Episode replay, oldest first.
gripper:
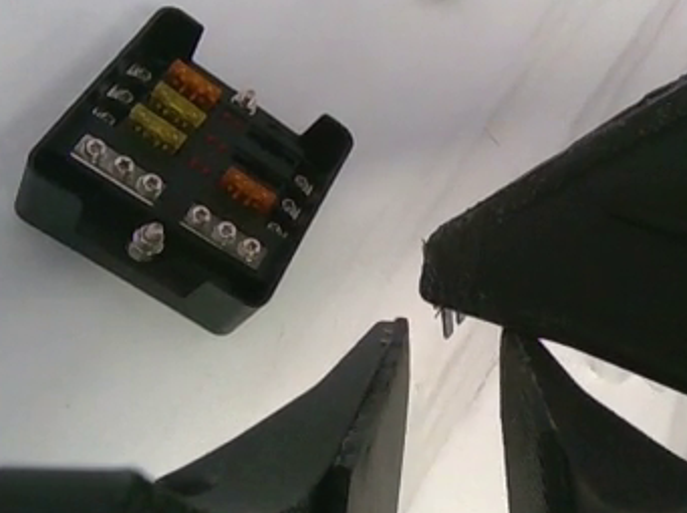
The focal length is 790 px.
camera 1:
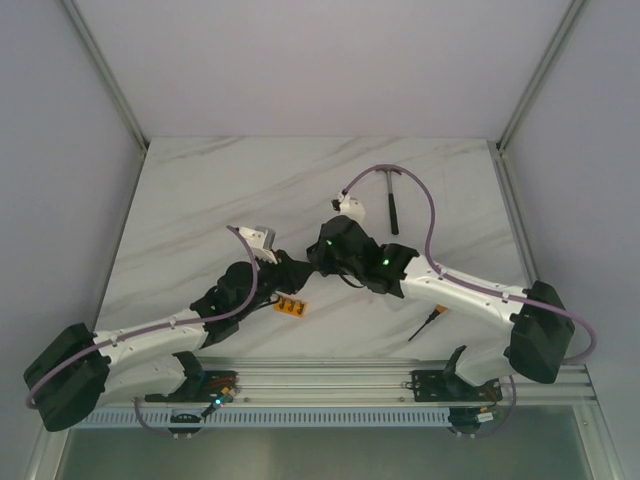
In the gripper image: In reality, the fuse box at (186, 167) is 85 mm wide.
